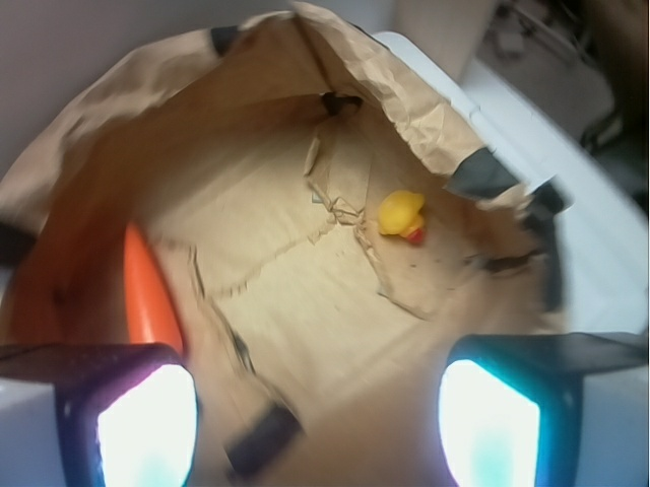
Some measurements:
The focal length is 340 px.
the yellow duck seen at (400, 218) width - 2.7 cm
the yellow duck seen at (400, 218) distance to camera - 20.9 cm
